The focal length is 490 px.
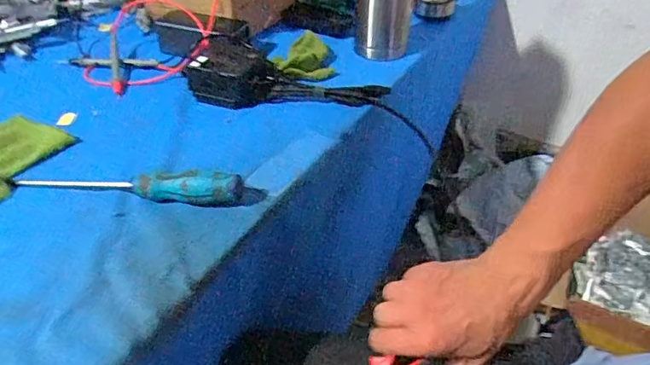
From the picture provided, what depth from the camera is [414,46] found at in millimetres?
835

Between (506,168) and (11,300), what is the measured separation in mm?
937

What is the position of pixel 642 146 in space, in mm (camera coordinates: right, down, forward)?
(222, -25, 340)

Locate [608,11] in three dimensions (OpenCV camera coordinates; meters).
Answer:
(0.518, -0.312, 0.889)

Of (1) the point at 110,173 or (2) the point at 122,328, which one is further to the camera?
(1) the point at 110,173

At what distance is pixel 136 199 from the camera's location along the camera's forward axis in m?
0.462

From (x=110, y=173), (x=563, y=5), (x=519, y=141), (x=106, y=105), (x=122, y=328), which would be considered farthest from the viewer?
(x=519, y=141)

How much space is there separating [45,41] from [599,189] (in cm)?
73.9

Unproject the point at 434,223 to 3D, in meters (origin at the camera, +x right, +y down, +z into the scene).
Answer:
(0.244, 0.092, 1.083)

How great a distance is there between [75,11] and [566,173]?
775 millimetres

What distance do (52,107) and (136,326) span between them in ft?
1.227

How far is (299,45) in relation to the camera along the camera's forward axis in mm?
675

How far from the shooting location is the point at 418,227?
1.083 meters

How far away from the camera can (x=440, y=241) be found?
1.082 metres

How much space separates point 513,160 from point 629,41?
309 millimetres

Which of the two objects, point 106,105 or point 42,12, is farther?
point 42,12

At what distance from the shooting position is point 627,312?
0.895 metres

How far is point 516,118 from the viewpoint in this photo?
1.044m

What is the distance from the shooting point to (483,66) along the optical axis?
945 millimetres

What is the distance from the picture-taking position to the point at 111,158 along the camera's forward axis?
1.735ft

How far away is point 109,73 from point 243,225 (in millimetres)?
351

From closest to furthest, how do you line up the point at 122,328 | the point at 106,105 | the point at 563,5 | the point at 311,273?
the point at 122,328, the point at 106,105, the point at 311,273, the point at 563,5

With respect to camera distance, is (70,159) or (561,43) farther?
(561,43)
